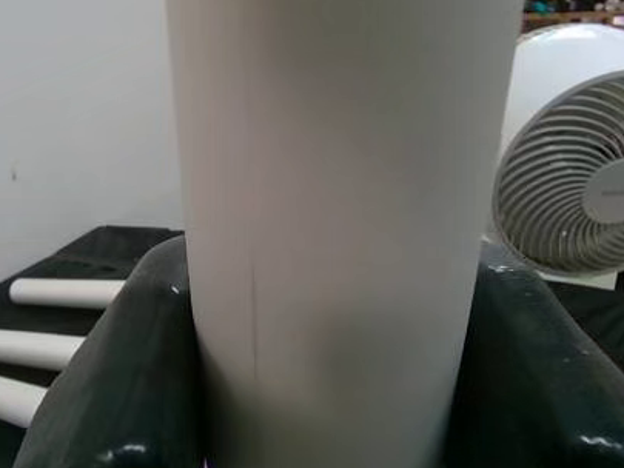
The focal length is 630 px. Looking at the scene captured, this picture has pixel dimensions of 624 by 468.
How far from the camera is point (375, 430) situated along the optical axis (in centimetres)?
6.7

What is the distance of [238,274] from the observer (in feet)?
0.198

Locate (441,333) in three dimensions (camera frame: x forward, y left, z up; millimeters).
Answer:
(65, -13, -10)

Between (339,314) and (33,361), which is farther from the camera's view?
(33,361)

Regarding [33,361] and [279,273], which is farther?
[33,361]

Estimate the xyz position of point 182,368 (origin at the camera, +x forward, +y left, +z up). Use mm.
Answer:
(64, 13, -14)

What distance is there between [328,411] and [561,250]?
0.698 metres

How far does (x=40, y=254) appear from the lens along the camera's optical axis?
2.433ft

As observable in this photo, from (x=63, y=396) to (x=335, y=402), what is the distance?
0.027 meters

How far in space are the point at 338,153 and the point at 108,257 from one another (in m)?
0.709

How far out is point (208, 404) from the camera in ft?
0.234

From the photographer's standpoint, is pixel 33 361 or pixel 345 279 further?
pixel 33 361

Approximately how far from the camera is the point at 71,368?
0.061 metres

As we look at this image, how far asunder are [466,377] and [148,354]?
0.118 feet

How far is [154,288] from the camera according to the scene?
7.0 centimetres

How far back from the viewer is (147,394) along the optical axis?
0.058m

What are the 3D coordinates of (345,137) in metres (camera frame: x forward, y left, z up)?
(0.054, -0.003, 0.008)

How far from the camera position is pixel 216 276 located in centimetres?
6.2

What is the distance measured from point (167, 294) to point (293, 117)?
0.028 m

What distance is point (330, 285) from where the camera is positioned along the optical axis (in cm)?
5.9
